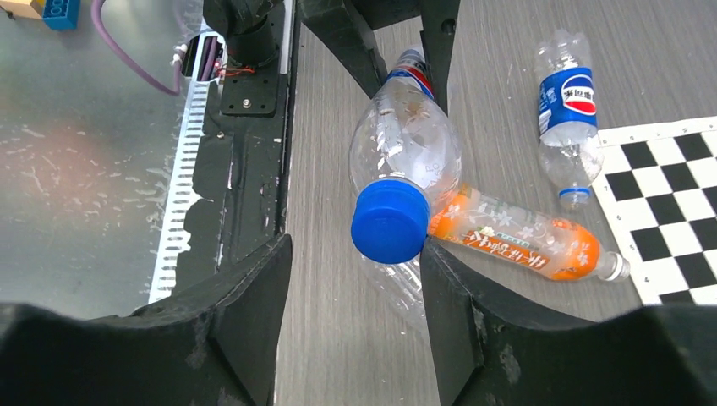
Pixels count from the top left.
If the picture were reflected across its vertical centre line, is the blue cap at (391, 213) then to the right or left of the Pepsi bottle at (571, 154)?

Right.

Listing the orange bottle at (546, 243) and the blue cap at (391, 213) by position from left to right, someone accidentally reversed the order. Which ended up last, the blue cap at (391, 213) or the orange bottle at (546, 243)?

The blue cap.

A time-of-flight sensor at the camera times light round trips. Which gives the shorter round trip: the orange bottle at (546, 243) or the blue cap at (391, 213)?

The blue cap.

Which half of the photo would a careless crop have to discard to lose the Pepsi bottle at (571, 154), right or left?

Right.

Suppose someone stood far beyond both objects, looking straight back toward the camera. Which would be farther from them, the blue cap at (391, 213) or the orange bottle at (546, 243)?

The blue cap.

